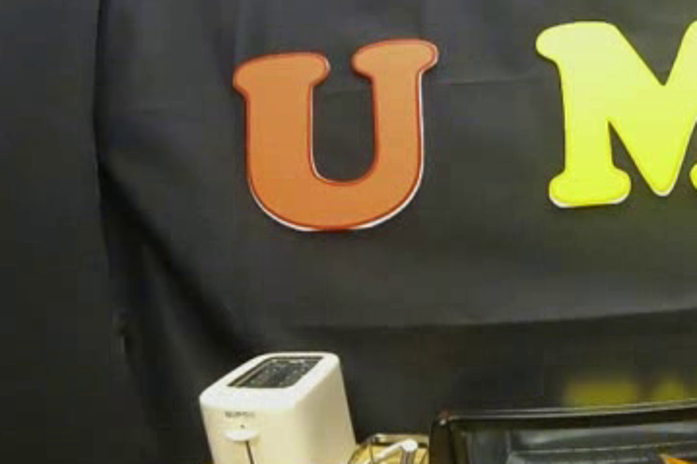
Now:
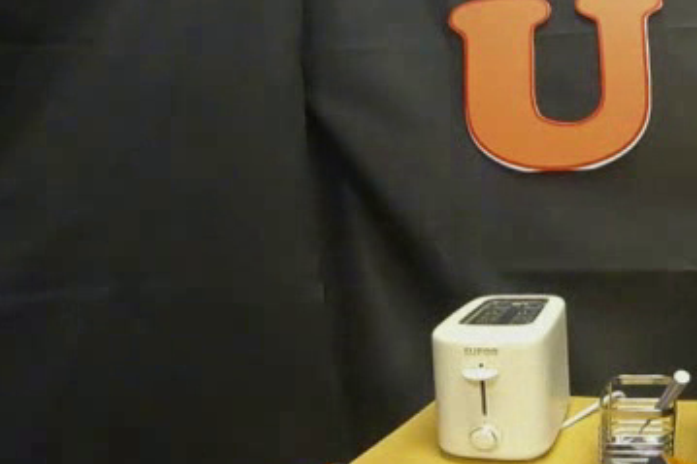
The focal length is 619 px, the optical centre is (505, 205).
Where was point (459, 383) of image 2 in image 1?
[226, 442]
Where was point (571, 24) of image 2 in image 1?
[348, 81]
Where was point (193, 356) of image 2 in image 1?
[12, 413]
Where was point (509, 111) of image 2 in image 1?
[288, 170]
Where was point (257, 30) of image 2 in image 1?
[54, 90]
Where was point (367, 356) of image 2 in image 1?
[174, 406]
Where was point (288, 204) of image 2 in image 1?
[87, 264]
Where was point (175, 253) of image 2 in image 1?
out of view
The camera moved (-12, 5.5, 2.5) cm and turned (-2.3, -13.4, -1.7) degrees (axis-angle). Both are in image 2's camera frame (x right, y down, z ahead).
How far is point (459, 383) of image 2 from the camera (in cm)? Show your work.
In image 1: (226, 442)
Lens distortion: too large to triangulate
Depth: about 59.7 cm
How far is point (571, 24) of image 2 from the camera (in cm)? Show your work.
In image 1: (348, 81)
Lens distortion: too large to triangulate
Depth: about 90.3 cm
